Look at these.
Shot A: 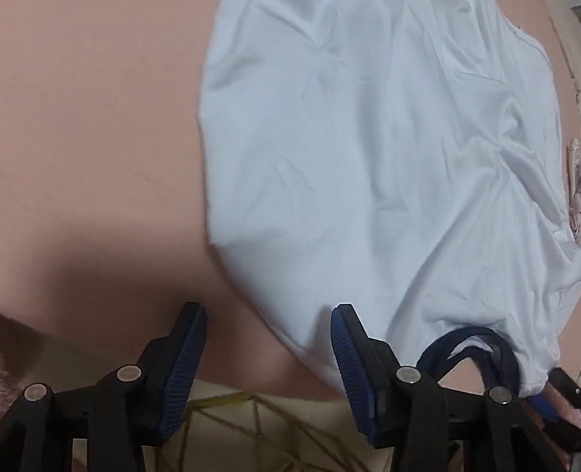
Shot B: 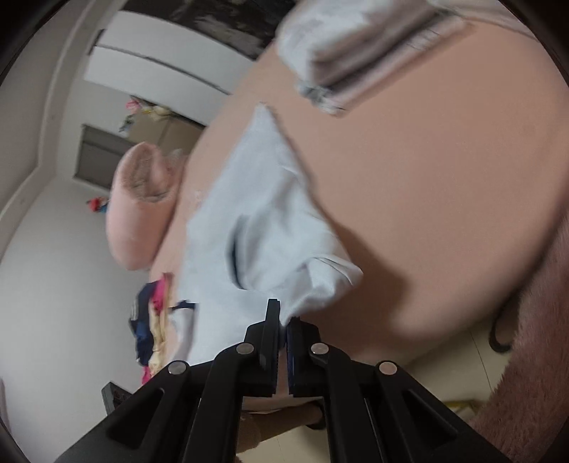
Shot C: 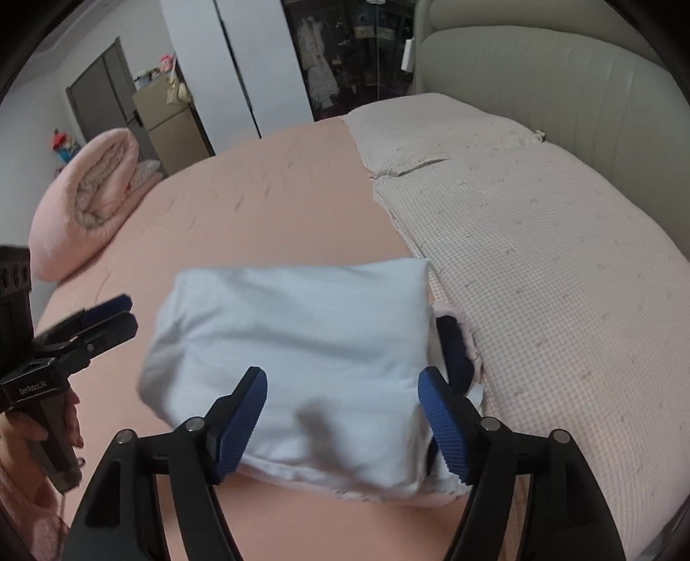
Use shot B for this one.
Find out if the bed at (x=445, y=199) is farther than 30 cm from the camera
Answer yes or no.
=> no
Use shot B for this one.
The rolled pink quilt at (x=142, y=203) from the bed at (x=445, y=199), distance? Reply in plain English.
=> The 3D distance between the rolled pink quilt at (x=142, y=203) and the bed at (x=445, y=199) comes to 109 cm.
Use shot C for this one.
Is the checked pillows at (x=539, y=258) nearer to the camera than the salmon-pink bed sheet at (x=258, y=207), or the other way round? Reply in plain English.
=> From the camera's viewpoint, the closer of the salmon-pink bed sheet at (x=258, y=207) and the checked pillows at (x=539, y=258) is the checked pillows.
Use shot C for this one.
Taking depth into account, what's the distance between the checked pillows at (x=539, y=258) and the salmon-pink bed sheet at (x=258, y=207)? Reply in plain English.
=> The salmon-pink bed sheet at (x=258, y=207) lies at a distance from the checked pillows at (x=539, y=258) of about 49 cm.
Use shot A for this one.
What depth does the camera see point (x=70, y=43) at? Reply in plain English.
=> The distance between the lens and point (x=70, y=43) is 11 cm.
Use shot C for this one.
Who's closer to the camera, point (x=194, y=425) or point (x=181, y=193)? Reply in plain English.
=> Of point (x=194, y=425) and point (x=181, y=193), the camera is closer to point (x=194, y=425).
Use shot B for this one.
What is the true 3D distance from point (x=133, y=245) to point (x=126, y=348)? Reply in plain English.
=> Point (x=133, y=245) and point (x=126, y=348) sit about 118 cm from each other.
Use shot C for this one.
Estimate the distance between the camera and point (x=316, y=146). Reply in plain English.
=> The z-distance from the camera to point (x=316, y=146) is 68 cm.
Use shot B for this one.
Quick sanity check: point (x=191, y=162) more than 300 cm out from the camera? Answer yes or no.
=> no
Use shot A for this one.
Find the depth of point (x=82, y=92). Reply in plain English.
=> The distance from the camera to point (x=82, y=92) comes out to 11 cm.
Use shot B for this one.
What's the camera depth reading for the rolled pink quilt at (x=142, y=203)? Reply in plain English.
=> The rolled pink quilt at (x=142, y=203) is at a depth of 87 cm.
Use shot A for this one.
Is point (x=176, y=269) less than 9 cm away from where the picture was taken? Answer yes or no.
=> no
